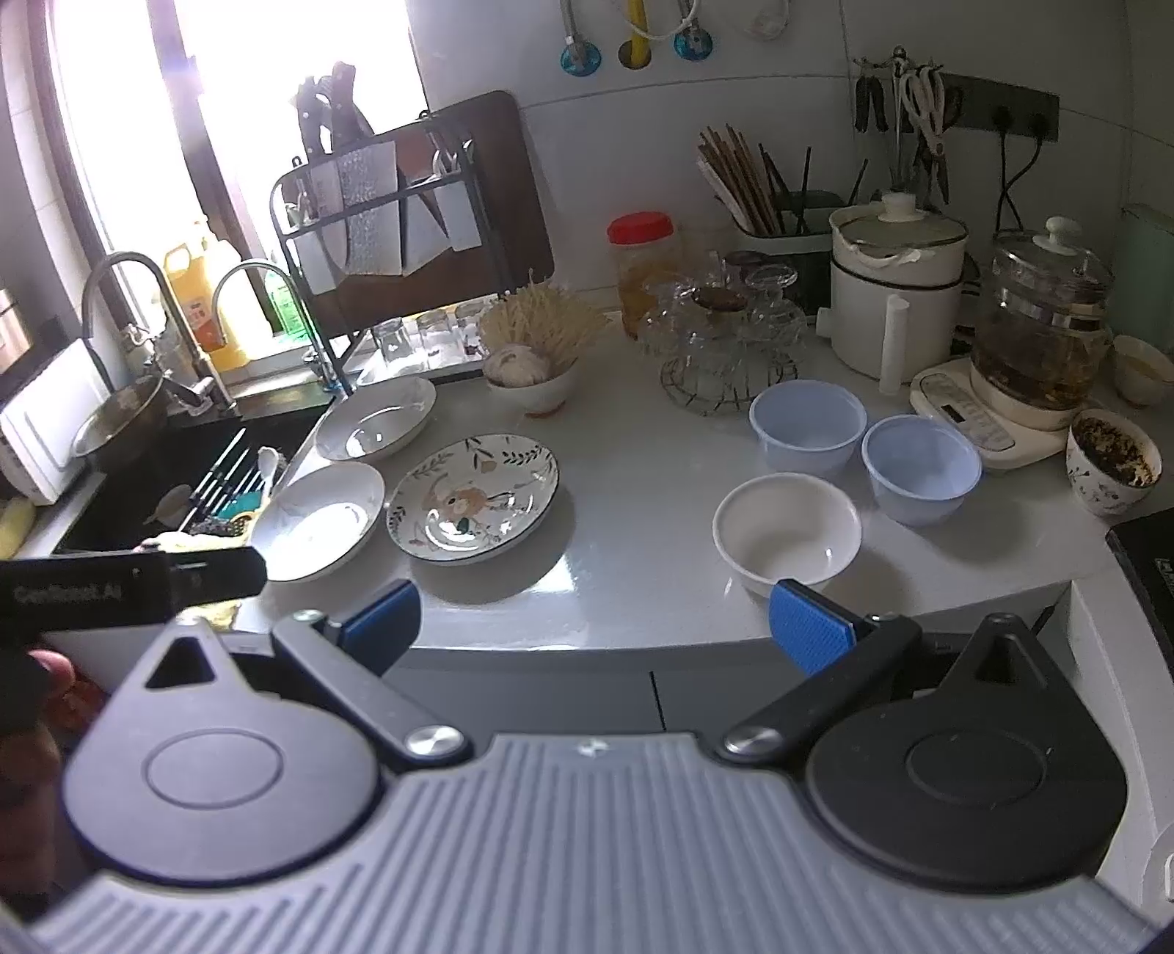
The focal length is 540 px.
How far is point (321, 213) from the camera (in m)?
0.610
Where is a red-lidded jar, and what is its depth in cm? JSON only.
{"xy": [646, 249], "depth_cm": 70.1}
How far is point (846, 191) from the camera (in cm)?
67.9
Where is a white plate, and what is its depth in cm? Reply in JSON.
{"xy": [483, 492], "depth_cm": 56.0}
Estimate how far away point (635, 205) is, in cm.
73.6
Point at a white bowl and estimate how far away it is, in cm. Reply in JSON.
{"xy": [780, 525], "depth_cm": 43.7}
